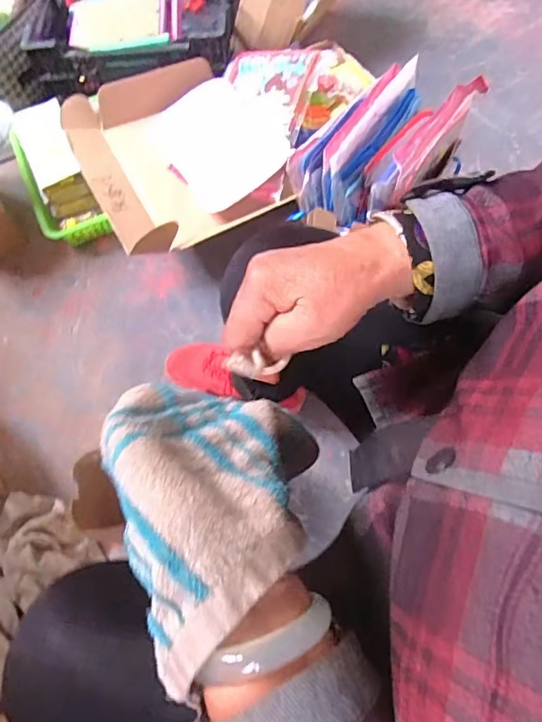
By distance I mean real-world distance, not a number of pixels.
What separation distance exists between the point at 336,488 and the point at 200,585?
581 mm

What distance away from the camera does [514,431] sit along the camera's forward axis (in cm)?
21.6

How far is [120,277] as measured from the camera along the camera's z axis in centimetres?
94.6

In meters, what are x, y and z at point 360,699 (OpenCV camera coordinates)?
(0.041, 0.154, 0.239)

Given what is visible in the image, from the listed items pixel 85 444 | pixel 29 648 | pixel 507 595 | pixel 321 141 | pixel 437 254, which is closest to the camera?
pixel 507 595

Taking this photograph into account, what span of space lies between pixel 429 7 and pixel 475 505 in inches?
55.63

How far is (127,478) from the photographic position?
0.273 meters

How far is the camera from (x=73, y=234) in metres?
0.924

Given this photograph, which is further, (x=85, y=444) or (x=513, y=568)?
(x=85, y=444)

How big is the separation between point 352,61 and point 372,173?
57.1 centimetres

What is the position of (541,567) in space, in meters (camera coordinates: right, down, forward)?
(0.096, 0.072, 0.182)

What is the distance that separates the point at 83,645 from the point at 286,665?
6.50 inches

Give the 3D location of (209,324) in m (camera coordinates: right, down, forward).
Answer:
(-0.114, -0.071, 0.928)

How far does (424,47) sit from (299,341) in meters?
1.218

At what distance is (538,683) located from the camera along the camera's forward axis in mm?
162

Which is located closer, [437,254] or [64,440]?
[437,254]

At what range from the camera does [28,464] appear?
0.801 m

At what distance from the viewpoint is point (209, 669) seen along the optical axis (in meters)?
0.238

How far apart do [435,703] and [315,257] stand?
8.27 inches

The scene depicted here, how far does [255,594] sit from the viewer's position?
245 millimetres

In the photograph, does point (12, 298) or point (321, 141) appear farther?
point (12, 298)

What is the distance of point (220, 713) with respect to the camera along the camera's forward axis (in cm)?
23.4

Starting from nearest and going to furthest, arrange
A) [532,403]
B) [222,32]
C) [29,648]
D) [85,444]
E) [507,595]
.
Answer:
[507,595]
[532,403]
[29,648]
[85,444]
[222,32]
